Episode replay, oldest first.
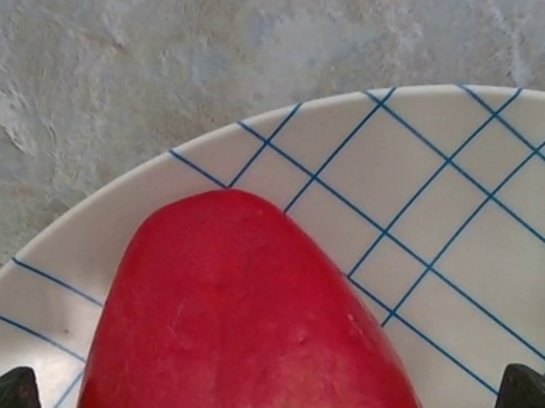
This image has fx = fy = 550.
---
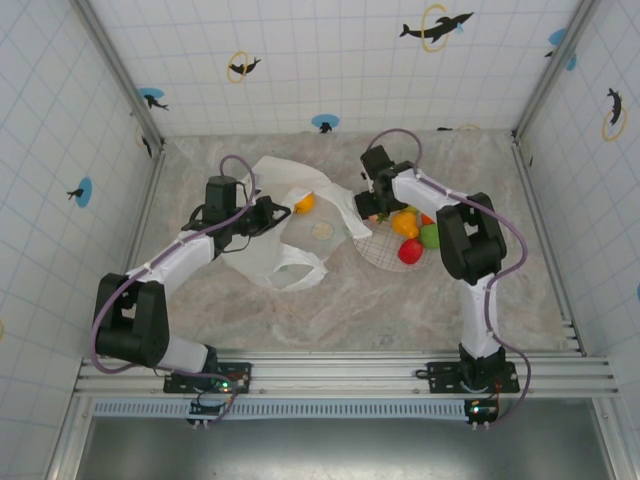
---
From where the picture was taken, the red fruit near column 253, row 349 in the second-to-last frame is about 80 mm away.
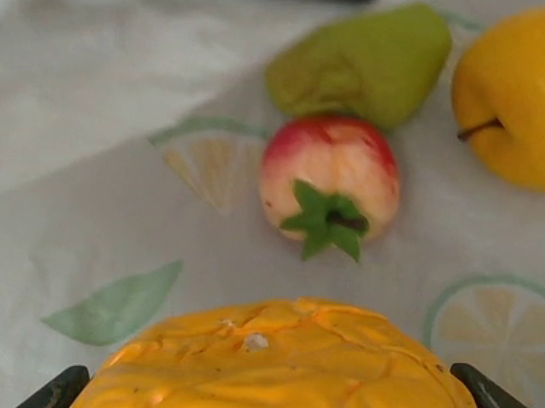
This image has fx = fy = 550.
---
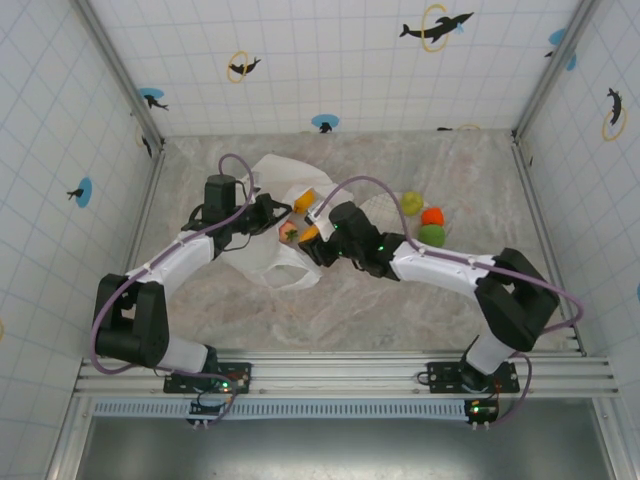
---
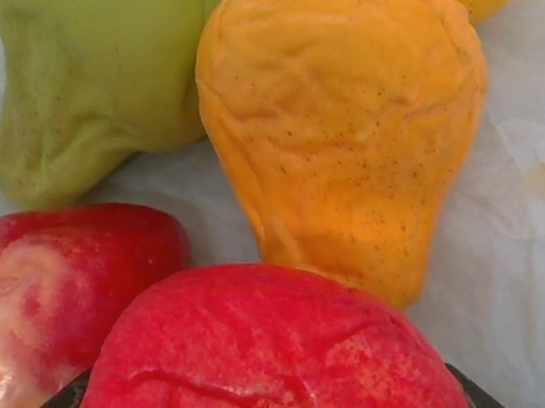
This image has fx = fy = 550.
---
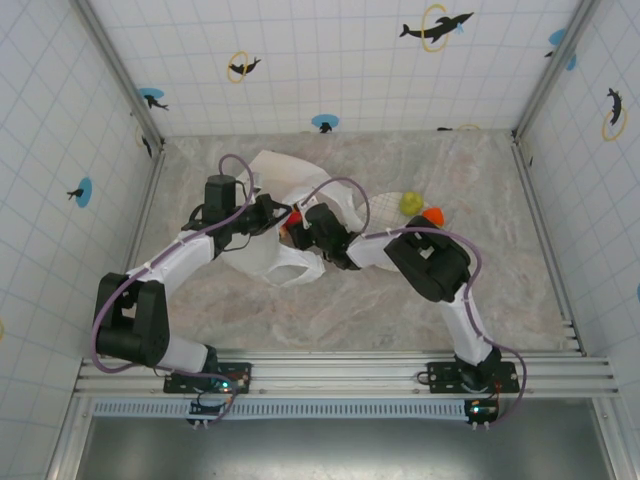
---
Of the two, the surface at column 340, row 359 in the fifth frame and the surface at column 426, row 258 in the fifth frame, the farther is the surface at column 426, row 258 in the fifth frame.
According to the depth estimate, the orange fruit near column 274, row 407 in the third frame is 73 mm from the camera.
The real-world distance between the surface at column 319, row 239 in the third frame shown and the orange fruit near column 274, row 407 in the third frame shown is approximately 154 mm.
